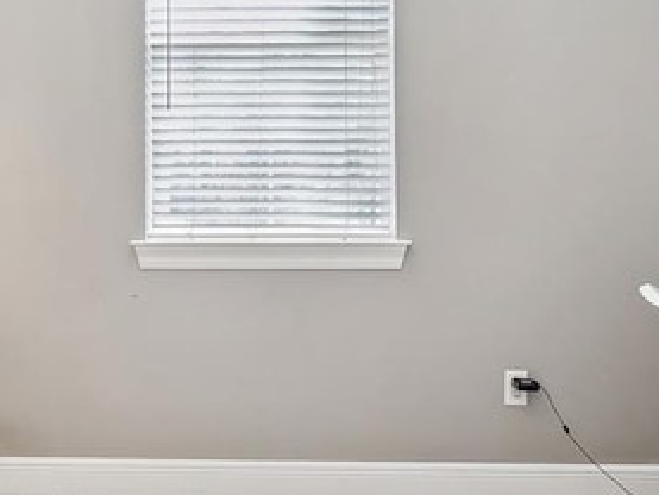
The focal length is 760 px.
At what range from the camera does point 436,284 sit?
277 centimetres

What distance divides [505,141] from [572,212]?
340 millimetres

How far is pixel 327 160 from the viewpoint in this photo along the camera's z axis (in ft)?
8.92

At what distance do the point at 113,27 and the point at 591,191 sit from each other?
178 cm

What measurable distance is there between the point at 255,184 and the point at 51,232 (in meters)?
0.76

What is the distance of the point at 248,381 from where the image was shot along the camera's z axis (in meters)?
2.76

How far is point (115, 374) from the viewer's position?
2.72 metres

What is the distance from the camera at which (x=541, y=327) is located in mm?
2809

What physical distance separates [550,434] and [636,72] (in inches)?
51.1

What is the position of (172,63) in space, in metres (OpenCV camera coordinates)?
(-0.57, -0.66, 2.66)

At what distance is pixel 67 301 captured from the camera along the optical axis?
2685 mm

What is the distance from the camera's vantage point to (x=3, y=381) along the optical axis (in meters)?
2.69

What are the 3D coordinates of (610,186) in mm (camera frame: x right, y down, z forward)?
(964, -218, 2785)

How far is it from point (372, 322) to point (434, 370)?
0.90ft

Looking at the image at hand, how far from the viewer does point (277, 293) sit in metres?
2.74

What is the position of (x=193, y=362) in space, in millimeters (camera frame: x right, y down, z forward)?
(-495, 413, 2743)

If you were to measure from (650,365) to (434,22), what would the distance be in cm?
142

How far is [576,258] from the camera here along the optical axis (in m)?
2.80
